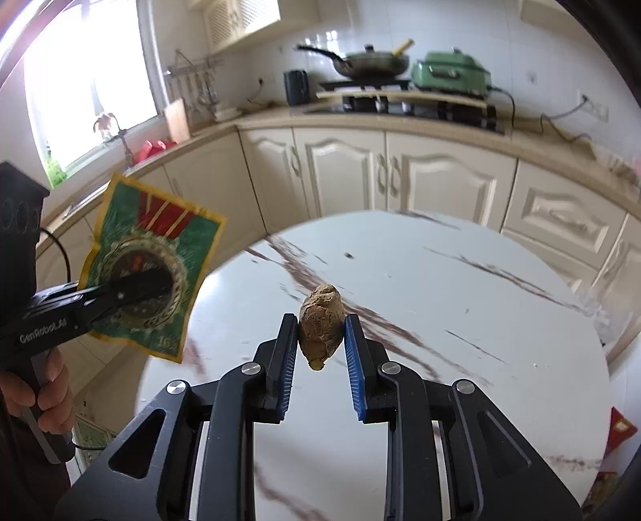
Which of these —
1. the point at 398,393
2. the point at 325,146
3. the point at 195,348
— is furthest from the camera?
the point at 325,146

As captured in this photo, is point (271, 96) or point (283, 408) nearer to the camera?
point (283, 408)

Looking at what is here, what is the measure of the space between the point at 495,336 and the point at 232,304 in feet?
1.016

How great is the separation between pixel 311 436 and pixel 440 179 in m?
0.733

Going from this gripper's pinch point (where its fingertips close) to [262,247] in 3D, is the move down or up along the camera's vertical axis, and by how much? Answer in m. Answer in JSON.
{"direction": "up", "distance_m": 0.052}

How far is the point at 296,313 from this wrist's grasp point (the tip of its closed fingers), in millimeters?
146

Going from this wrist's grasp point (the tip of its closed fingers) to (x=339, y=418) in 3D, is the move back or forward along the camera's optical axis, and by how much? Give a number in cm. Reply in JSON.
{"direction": "forward", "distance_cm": 4.8}

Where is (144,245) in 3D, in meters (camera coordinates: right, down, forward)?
(-0.109, -0.008, 0.128)

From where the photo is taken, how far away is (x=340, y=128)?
2.544 ft

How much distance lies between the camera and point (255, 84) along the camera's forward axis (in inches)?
60.12

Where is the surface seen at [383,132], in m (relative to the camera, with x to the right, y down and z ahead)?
(0.207, -0.396, 0.687)

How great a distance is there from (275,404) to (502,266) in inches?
13.36

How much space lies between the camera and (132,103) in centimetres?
104.5

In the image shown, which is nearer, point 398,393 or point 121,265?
point 398,393

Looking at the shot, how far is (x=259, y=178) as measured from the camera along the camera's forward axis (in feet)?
4.111

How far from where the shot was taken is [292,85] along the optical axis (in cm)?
121.0

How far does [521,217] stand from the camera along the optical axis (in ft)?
1.756

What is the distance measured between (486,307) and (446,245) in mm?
117

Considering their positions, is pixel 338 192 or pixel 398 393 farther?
pixel 338 192

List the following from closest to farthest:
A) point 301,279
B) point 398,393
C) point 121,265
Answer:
point 398,393 < point 121,265 < point 301,279

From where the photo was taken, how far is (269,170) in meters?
1.164

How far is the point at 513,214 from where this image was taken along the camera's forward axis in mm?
547

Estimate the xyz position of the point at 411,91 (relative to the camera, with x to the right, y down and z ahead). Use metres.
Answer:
(0.311, -0.548, 0.638)

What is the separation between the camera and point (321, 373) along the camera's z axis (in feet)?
0.699

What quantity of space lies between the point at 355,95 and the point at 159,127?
48.39 inches

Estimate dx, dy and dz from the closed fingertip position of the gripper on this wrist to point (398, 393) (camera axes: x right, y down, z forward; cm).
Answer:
(2.4, 0.5, -6.4)

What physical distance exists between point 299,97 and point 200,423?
1.571 meters
